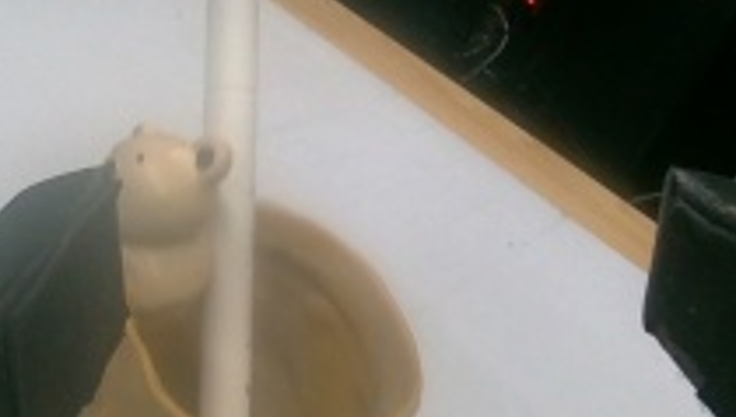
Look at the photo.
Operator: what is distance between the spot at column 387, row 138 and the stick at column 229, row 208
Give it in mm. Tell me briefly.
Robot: Around 252 millimeters, point to point.
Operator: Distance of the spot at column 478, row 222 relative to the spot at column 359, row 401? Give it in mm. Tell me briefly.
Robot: Close to 197 millimeters.
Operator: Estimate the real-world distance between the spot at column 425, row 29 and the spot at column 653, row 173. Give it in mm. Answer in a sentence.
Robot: I get 595 millimeters.
